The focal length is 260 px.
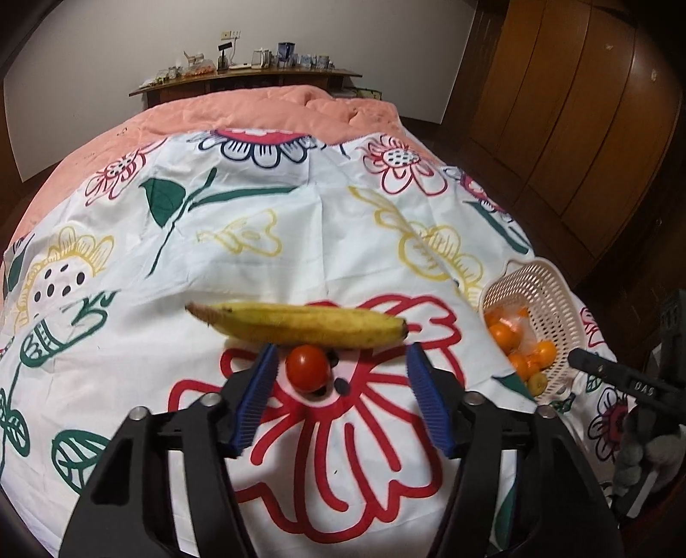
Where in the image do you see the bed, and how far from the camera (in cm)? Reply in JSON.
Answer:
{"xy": [299, 240], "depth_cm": 22.1}

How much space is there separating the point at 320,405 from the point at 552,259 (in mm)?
1972

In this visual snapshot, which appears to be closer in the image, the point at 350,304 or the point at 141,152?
the point at 350,304

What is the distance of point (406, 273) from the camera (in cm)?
21.0

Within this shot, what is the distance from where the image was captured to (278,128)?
23.05 inches

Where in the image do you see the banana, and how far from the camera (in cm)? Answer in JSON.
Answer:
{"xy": [299, 323], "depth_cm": 16.1}

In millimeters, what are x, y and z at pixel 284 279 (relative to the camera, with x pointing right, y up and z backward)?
(-44, 2, -203)

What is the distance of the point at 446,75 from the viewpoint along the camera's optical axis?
2.32m

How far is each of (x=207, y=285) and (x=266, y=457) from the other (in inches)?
4.76

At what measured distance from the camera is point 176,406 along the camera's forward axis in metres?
0.12

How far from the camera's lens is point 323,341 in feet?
0.53

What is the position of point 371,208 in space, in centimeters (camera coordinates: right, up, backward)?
(3.2, 7.6, -26.7)

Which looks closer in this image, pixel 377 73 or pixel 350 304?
pixel 350 304

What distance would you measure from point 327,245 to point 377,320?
0.09 meters

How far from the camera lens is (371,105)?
1090mm

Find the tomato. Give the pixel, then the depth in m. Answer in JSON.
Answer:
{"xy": [308, 368], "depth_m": 0.150}

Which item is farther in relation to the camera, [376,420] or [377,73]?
[377,73]

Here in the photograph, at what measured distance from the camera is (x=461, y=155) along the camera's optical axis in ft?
6.79

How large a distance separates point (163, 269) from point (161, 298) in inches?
1.35

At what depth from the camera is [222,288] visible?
177mm
